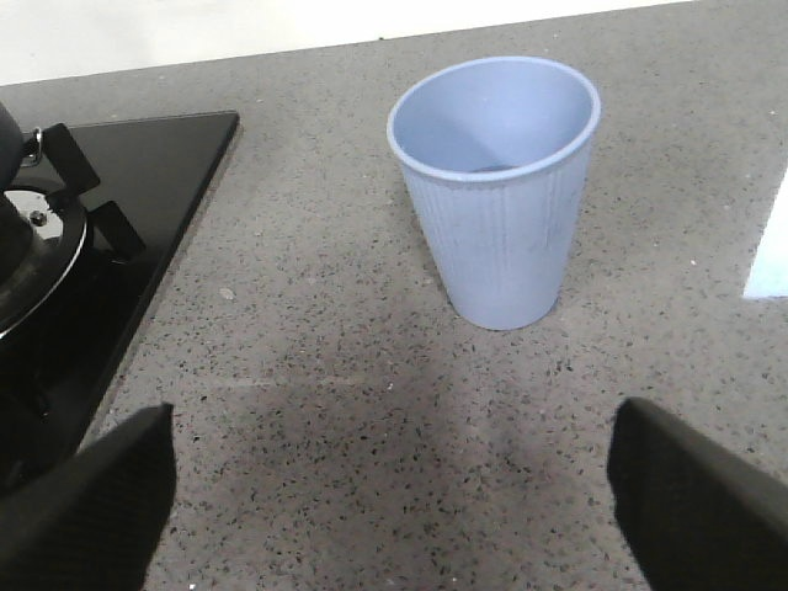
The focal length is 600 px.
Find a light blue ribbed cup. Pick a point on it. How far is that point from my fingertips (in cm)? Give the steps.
Where the fingertips would meet: at (402, 446), depth ≈ 11.7 cm
Light blue ribbed cup: at (490, 134), depth ≈ 27.9 cm
Ahead = object depth - fingertip depth = 27.9 - 11.7 = 16.2 cm
Right of the fingertips ≈ 4.2 cm
Down from the fingertips ≈ -10.0 cm
Straight-line distance = sqrt(ahead^2 + right^2 + down^2) = sqrt(16.2^2 + 4.2^2 + (-10.0)^2) = 19.5 cm
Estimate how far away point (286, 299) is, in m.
0.34
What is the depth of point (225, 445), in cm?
28.3
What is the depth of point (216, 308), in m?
0.34
